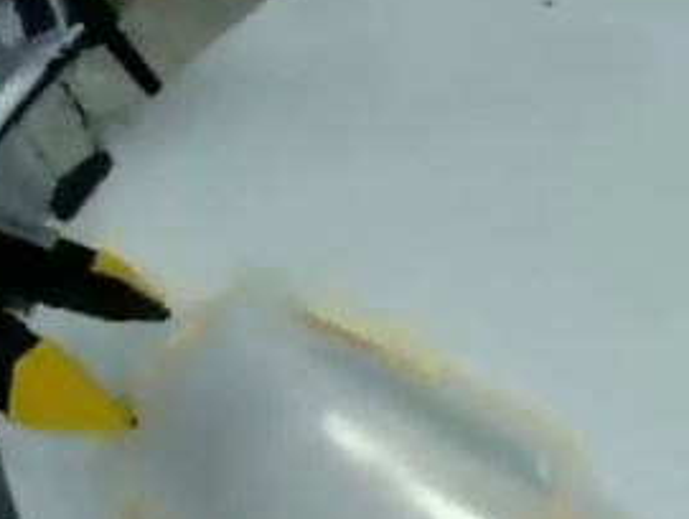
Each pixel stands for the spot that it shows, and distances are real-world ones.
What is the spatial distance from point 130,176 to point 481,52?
1.264 feet

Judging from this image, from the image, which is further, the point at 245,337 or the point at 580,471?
the point at 245,337

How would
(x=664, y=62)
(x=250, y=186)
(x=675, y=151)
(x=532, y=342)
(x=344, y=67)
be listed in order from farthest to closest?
(x=344, y=67) → (x=250, y=186) → (x=664, y=62) → (x=675, y=151) → (x=532, y=342)

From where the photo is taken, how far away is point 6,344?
0.17 m

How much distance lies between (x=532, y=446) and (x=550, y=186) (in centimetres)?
14.5

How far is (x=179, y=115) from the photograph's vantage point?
0.60 meters

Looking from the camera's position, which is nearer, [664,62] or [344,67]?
[664,62]

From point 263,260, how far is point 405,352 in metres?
0.13

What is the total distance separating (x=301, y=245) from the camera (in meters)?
0.34

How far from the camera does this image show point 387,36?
48.1 cm

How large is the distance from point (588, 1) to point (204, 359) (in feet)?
1.33

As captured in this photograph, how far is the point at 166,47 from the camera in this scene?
3560mm

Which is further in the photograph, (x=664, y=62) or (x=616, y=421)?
(x=664, y=62)

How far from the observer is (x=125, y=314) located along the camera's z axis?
0.822 feet

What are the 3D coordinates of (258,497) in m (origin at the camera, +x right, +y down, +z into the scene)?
(-0.046, 0.113, 0.242)

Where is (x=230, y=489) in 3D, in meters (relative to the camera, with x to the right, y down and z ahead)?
(-0.062, 0.113, 0.253)

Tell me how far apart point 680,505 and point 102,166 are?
661 mm

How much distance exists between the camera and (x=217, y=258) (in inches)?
14.77

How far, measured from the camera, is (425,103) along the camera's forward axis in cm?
37.6

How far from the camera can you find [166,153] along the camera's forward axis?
0.55m

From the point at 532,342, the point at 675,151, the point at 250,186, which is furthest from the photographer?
the point at 250,186

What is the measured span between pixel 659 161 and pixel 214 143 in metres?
0.39

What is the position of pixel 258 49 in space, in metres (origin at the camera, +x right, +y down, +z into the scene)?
(-0.114, -0.258, 0.622)
